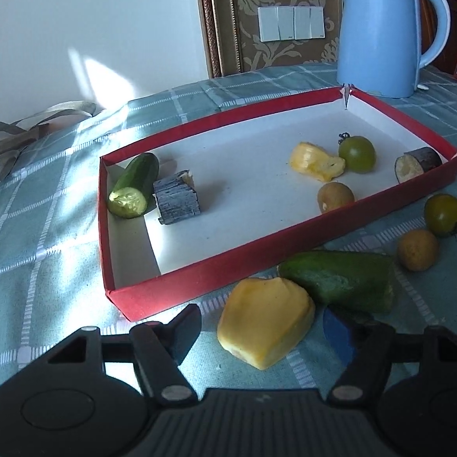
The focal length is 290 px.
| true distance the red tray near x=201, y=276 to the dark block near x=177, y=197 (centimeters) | 7.1 |
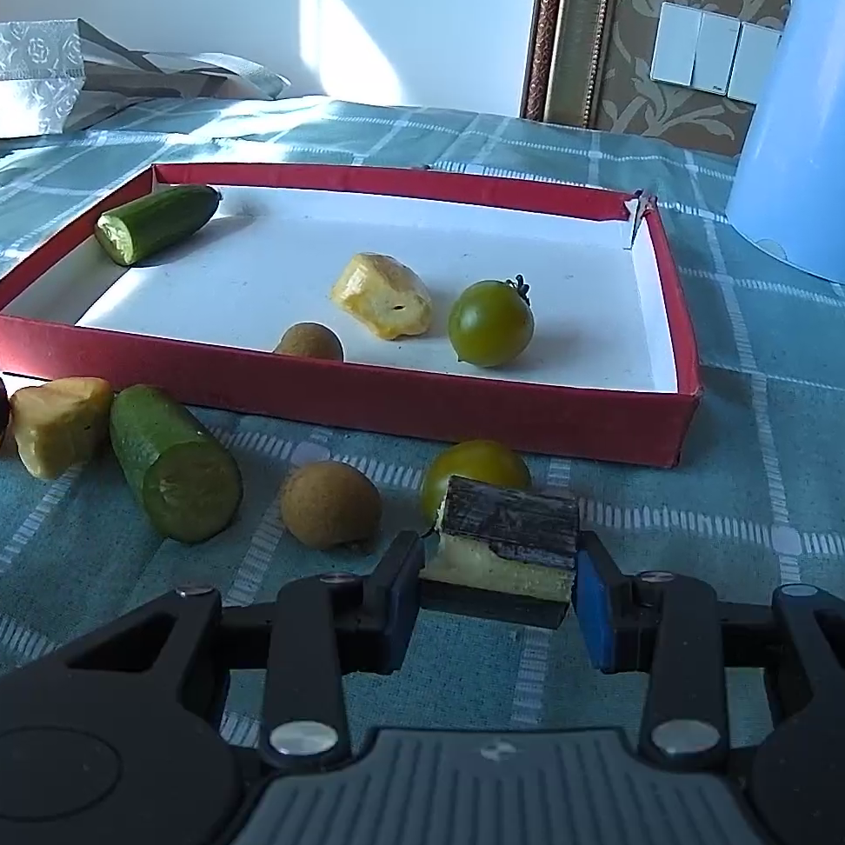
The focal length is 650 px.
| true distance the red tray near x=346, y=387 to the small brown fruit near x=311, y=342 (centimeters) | 3.1 |
